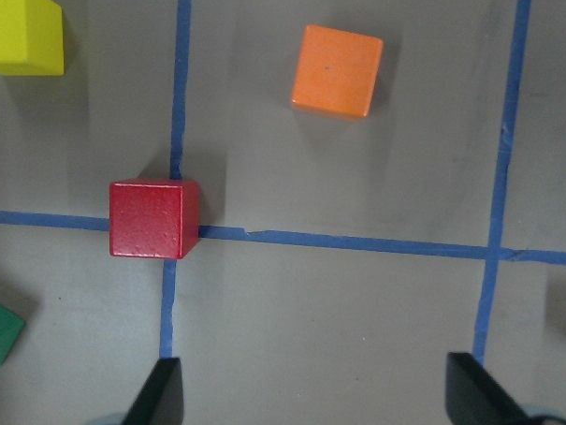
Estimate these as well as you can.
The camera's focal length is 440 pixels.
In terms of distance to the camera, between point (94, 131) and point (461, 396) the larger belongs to point (94, 131).
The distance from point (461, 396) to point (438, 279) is 21.5 centimeters.
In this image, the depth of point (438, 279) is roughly 33.8 centimeters.
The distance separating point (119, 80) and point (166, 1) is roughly 6.6 centimeters.
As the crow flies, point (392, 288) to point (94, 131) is 25.8 centimeters.
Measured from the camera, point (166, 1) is 31.2 centimeters away.
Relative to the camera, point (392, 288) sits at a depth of 34.0 centimeters.
